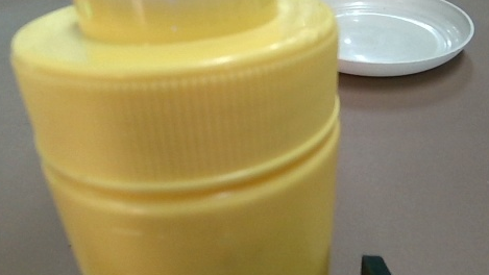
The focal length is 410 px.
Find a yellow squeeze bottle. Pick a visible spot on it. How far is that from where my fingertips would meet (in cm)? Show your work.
Where the fingertips would meet: at (246, 264), depth ~ 16.4 cm
Yellow squeeze bottle: at (178, 90), depth ~ 8.1 cm
Ahead = object depth - fingertip depth = 8.1 - 16.4 = -8.3 cm
Right of the fingertips ~ -0.8 cm
Down from the fingertips ~ -6.5 cm
Total distance = sqrt(ahead**2 + right**2 + down**2) = sqrt((-8.3)**2 + (-0.8)**2 + (-6.5)**2) = 10.6 cm
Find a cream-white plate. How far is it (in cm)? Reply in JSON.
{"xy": [396, 31], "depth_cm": 43.6}
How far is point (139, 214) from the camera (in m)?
0.089
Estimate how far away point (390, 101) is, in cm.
34.1
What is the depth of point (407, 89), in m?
0.355
